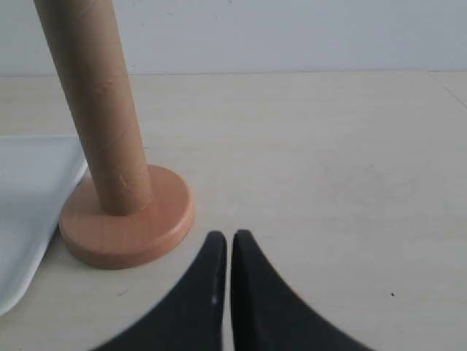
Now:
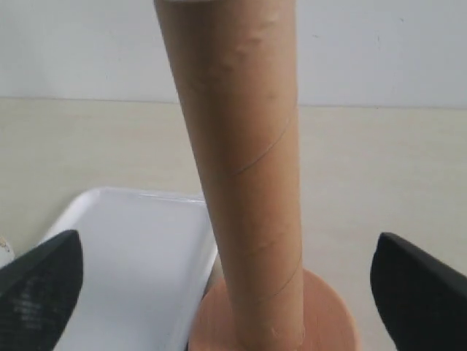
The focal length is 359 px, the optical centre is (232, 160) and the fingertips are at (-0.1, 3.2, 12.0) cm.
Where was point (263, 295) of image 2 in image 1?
[107, 142]
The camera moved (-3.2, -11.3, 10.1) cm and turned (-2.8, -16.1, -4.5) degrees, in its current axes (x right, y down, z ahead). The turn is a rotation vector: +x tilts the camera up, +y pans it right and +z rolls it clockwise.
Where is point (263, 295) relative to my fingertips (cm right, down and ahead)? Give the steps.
In image 1: (107, 142)
Lens distortion: small
Without the rotation = (107, 142) rotated by (2.8, 16.1, 4.5) degrees = (215, 120)
Parallax in y = 120 - 295 = -175 px
Pixels from centre = 120 - 160 = -40 px
Depth = (focal length · move down - pixels from centre · move ahead) / parallax = (359 · (-11.3) - (-40) · 10.1) / (-175) = (-4056.7 - (-404)) / (-175) = -3652.7 / (-175) = 20.9 cm
Right of the camera = (x - centre x) · depth / focal length = (263 - 232) · 20.9 / 359 = 1.8 cm
Down from the camera = (y - centre y) · depth / focal length = (295 - 160) · 20.9 / 359 = 7.9 cm
From the fingertips = (right, down, depth) - fingertips = (1.8, 7.9, 20.9) - (-0.1, 3.2, 12.0) = (1.9, 4.7, 8.9) cm
If I closed now, would that point be between the fingertips? no
